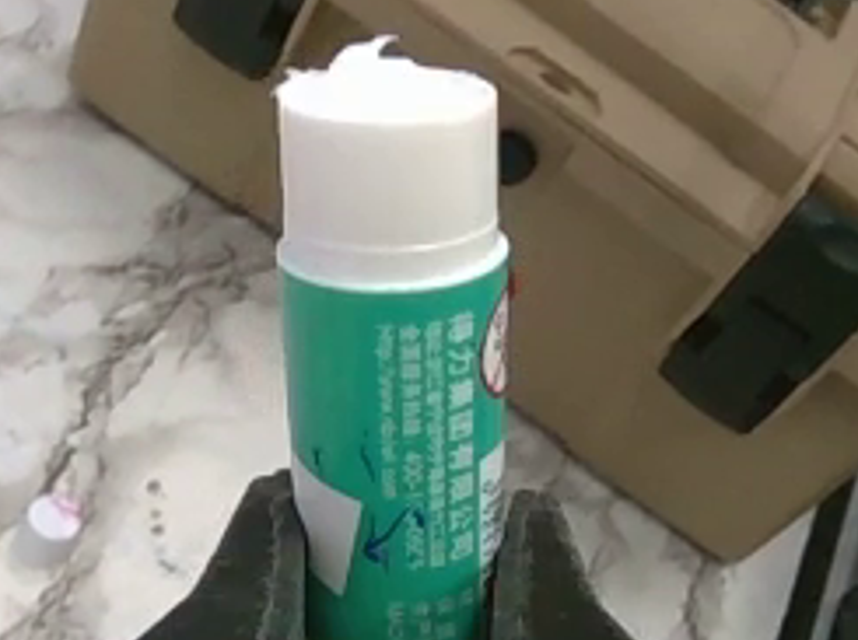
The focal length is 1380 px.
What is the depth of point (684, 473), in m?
0.650
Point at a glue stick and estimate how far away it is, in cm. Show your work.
Location: (390, 243)
Opposite edges: (292, 447), (502, 443)
Size in the image = sqrt((502 - 292)^2 + (447 - 443)^2) = 210 px
Physical size ≈ 1.8 cm
Distance from the camera = focal length * physical size / size in the image = 1380 * 1.8 / 210 = 11.8 cm
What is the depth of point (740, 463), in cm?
62.8
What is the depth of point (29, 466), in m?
0.534
